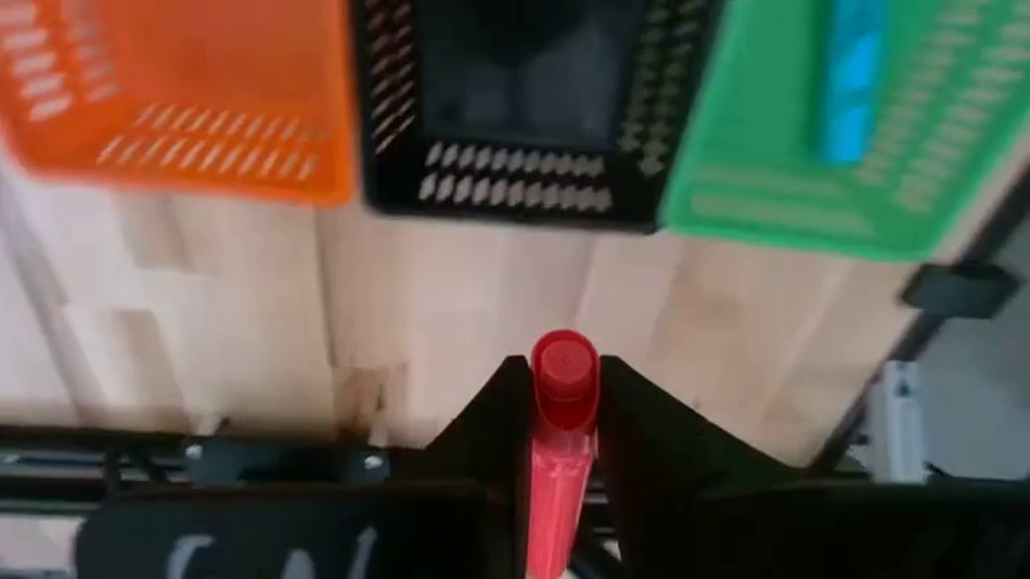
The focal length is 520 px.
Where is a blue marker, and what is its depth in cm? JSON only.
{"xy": [845, 37], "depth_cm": 19.6}
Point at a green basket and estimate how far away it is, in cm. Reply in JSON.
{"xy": [752, 192], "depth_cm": 22.2}
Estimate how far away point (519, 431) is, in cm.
7.2
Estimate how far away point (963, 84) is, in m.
0.19
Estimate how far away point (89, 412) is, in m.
0.32
